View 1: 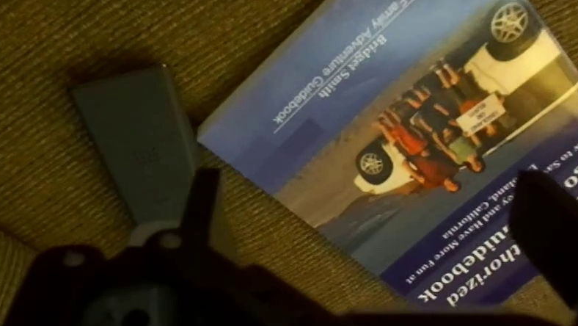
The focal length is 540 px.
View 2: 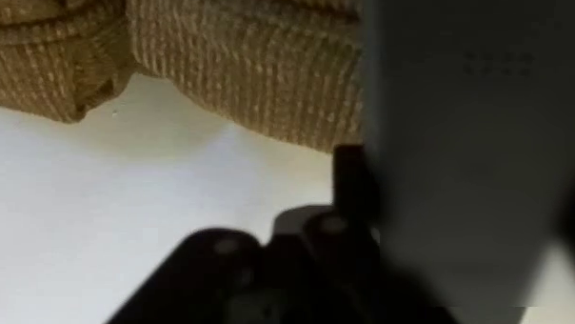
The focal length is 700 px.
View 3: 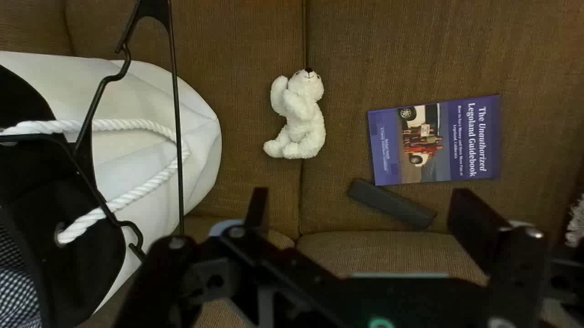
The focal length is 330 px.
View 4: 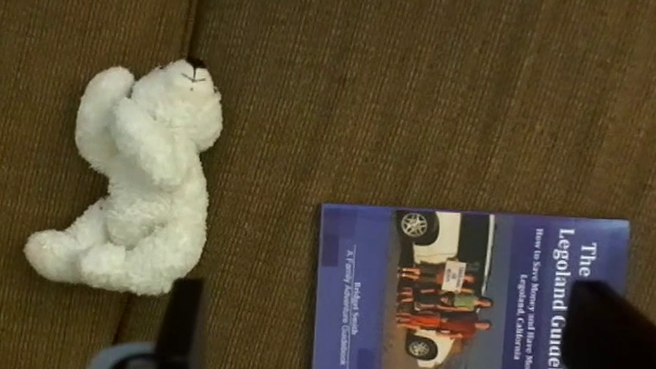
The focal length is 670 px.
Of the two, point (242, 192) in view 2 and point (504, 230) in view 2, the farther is point (242, 192) in view 2.
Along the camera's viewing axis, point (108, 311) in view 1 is 11.0 centimeters out.
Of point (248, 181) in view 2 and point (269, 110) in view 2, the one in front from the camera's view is point (269, 110) in view 2.
